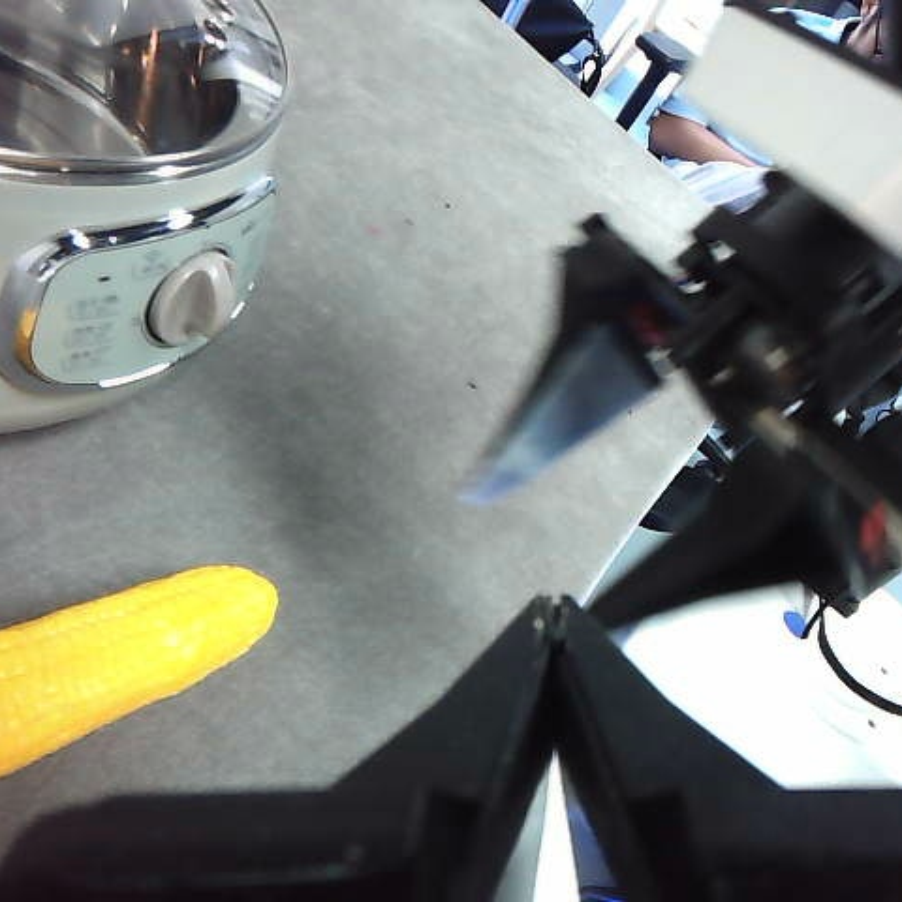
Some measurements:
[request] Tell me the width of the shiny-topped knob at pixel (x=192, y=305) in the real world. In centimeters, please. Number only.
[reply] 3.8
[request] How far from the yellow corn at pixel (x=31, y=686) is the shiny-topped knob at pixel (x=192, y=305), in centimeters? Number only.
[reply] 13.9
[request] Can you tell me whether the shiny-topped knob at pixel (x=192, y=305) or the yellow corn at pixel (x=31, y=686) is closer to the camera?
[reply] yellow corn
